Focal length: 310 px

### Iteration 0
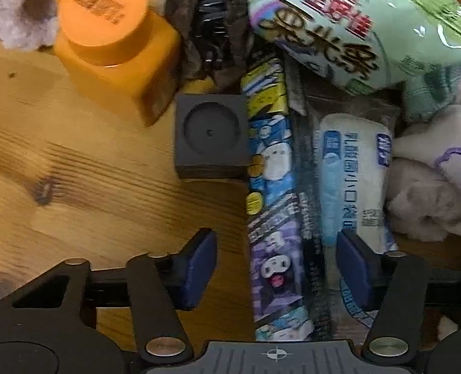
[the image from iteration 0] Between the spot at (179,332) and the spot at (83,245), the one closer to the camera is the spot at (179,332).
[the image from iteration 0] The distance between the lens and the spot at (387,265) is 0.091 meters.

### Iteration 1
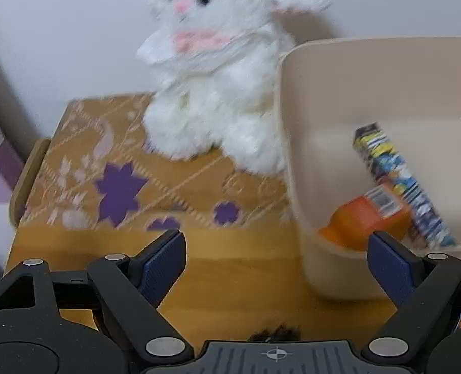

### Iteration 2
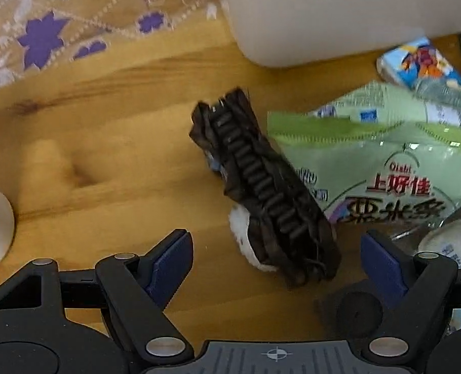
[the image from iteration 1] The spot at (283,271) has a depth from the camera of 0.246 meters.

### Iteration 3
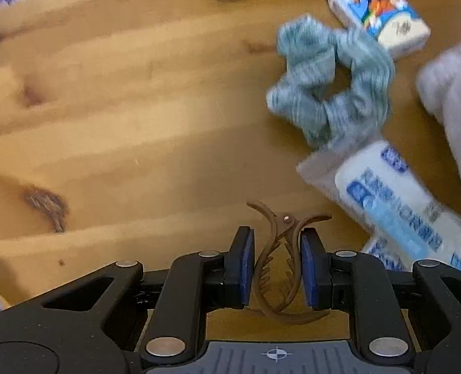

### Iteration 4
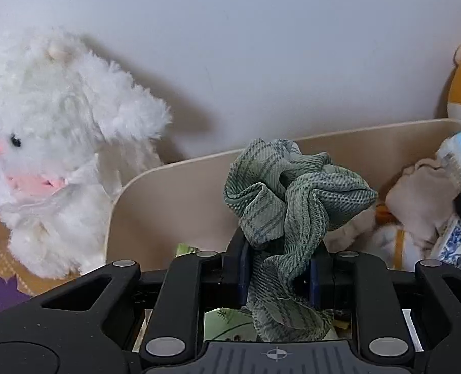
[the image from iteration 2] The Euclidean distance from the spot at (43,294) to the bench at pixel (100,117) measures 0.170 meters.
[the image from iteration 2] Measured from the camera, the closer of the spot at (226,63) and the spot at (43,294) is the spot at (43,294).
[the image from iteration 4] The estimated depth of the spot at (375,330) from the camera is 0.059 meters.
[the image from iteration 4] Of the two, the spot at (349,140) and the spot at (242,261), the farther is the spot at (349,140).
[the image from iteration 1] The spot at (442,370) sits 0.044 meters from the camera.
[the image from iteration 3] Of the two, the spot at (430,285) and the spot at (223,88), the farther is the spot at (223,88).
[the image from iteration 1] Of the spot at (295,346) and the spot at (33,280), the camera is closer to the spot at (295,346).
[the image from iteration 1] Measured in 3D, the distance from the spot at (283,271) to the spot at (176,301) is 0.093 meters.
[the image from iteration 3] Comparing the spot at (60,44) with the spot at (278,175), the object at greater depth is the spot at (60,44).
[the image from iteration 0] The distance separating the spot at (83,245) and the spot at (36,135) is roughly 0.065 meters.
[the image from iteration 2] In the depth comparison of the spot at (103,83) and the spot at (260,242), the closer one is the spot at (260,242).
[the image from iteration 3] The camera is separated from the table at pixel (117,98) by 0.195 meters.
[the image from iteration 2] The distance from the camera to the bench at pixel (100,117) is 0.219 meters.
